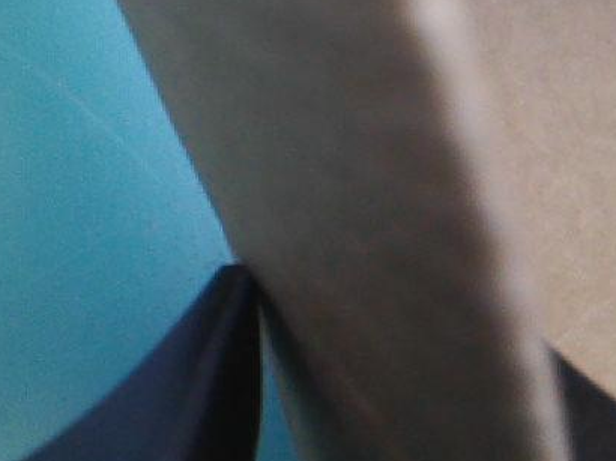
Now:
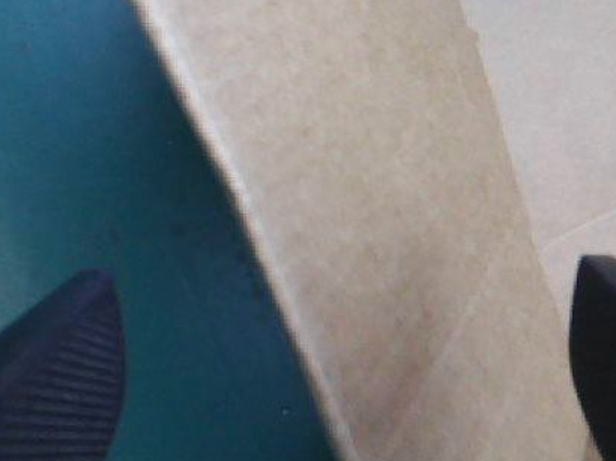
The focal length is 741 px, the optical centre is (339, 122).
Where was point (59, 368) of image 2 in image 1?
on the gripper
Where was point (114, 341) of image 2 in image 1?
on the gripper
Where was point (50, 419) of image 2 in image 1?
on the gripper
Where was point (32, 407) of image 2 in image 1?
on the gripper
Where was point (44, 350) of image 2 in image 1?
on the gripper
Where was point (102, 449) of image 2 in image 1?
on the gripper
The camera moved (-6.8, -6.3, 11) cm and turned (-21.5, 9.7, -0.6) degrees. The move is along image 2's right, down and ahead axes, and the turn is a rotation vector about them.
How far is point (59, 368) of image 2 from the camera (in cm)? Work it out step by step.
Match in image 1: it moves with the camera, so can't triangulate
Depth ~ 9.6 cm
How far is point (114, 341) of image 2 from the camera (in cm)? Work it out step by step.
Match in image 1: it moves with the camera, so can't triangulate
Depth ~ 11.5 cm
